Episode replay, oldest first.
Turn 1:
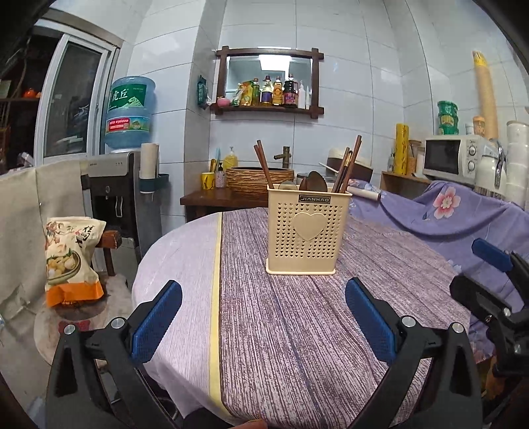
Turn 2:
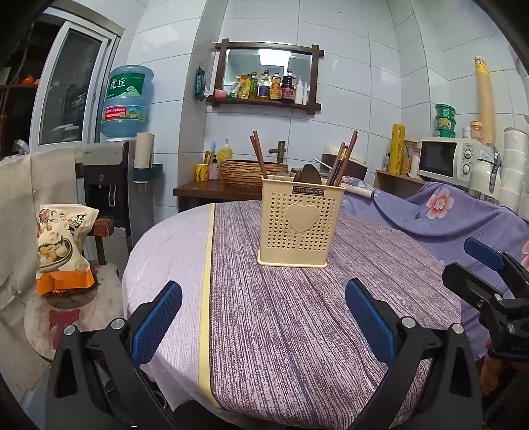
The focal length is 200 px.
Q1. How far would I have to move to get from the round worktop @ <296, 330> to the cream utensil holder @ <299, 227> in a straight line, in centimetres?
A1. Roughly 17.3 centimeters

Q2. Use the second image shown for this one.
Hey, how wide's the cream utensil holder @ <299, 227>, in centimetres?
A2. Roughly 13.1 centimeters

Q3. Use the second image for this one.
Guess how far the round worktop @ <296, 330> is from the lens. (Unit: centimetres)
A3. Roughly 22.0 centimeters

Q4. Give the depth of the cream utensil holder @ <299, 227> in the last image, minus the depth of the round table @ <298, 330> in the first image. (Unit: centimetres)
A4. 11.0 centimeters

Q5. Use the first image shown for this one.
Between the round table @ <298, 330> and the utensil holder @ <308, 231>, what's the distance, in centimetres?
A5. Roughly 16.4 centimeters

